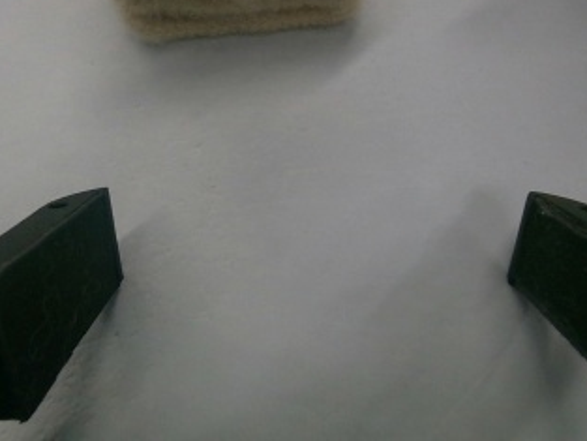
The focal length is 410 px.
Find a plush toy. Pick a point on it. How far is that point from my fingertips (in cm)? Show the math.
Where the fingertips would meet: at (306, 198), depth ≈ 10.8 cm
Plush toy: at (167, 14), depth ≈ 11.8 cm
Forward = object depth - fingertip depth = 11.8 - 10.8 = 1.0 cm
Right of the fingertips ≈ -4.0 cm
Down from the fingertips ≈ -5.4 cm
Distance = sqrt(forward^2 + right^2 + down^2) = sqrt(1.0^2 + (-4.0)^2 + (-5.4)^2) = 6.8 cm
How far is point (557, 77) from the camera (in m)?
0.125
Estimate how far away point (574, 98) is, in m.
0.123
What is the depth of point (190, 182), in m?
0.108
